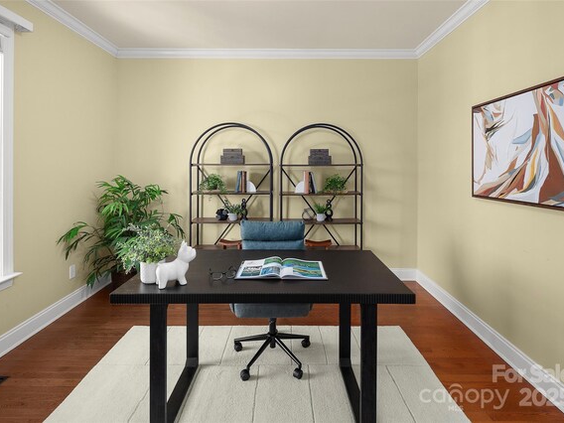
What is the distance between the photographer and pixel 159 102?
4.52 m

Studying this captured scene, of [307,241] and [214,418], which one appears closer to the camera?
[214,418]

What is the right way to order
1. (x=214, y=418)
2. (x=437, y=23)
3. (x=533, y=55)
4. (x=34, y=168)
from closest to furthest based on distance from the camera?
(x=214, y=418) < (x=533, y=55) < (x=34, y=168) < (x=437, y=23)

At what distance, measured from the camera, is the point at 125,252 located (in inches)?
73.2

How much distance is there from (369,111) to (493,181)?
6.37 feet

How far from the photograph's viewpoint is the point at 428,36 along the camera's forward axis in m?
3.99

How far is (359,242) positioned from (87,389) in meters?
3.15

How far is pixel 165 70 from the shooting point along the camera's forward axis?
4.49 meters

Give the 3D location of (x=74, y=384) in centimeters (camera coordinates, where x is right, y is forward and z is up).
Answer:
(-121, 235, -101)

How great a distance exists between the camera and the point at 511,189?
2652 mm

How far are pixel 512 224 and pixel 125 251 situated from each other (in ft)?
7.87

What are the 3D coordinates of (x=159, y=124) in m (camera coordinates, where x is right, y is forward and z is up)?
(-1.38, 4.53, 0.98)

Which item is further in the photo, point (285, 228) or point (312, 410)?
point (285, 228)

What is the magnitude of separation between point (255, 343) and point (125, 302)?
148cm

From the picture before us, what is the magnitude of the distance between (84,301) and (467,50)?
408 centimetres

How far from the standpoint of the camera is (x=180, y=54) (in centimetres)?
444

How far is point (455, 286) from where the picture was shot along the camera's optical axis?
3607mm

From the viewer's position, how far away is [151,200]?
4202mm

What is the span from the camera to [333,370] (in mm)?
2516

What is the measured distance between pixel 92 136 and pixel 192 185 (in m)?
1.12

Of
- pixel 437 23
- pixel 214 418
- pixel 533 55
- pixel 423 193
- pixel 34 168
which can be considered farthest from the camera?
pixel 423 193

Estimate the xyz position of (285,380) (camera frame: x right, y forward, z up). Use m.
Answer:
(0.02, 2.39, -1.00)
